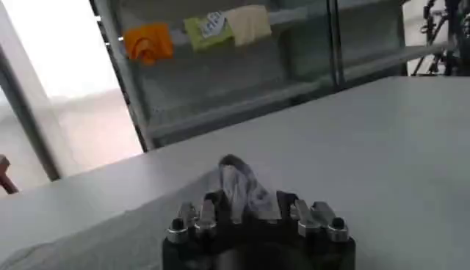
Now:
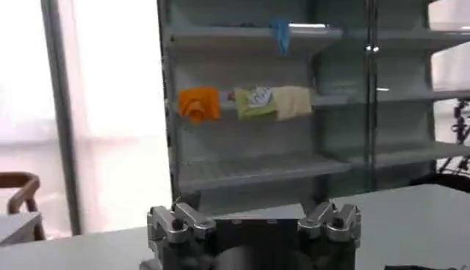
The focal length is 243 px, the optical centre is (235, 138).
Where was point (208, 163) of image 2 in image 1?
[177, 108]
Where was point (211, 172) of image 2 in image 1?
[179, 114]
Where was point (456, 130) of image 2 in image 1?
[425, 32]
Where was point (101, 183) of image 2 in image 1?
[76, 150]
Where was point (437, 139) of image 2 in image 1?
[407, 44]
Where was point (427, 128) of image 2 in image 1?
[396, 33]
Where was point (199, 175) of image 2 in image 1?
[168, 120]
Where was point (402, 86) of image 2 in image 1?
out of view
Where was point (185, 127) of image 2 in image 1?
[145, 75]
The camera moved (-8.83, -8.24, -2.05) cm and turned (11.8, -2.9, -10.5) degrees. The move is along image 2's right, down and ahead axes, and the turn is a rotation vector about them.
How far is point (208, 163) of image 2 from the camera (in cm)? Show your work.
In image 1: (177, 108)
Lens distortion: small
Corrected for the turn = (177, 108) rotated by (-11.8, 2.9, 10.5) degrees = (192, 149)
Disparity in x = 192 - 208 = -16 px
Pixels from centre = 192 - 235 = -43 px
Depth = (focal length * move right - pixels from centre * move ahead) / disparity = (243 * (-8.83) - (-43) * (-2.05)) / (-16) = (-2145.69 - 88.15) / (-16) = -2233.84 / (-16) = 139.6 cm
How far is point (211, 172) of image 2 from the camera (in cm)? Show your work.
In image 1: (179, 114)
Lens distortion: small
Corrected for the turn = (179, 114) rotated by (-11.8, 2.9, 10.5) degrees = (193, 155)
Disparity in x = 193 - 211 = -18 px
Pixels from centre = 193 - 235 = -42 px
Depth = (focal length * move right - pixels from centre * move ahead) / disparity = (243 * (-8.83) - (-42) * (-2.05)) / (-18) = (-2145.69 - 86.1) / (-18) = -2231.79 / (-18) = 124.0 cm
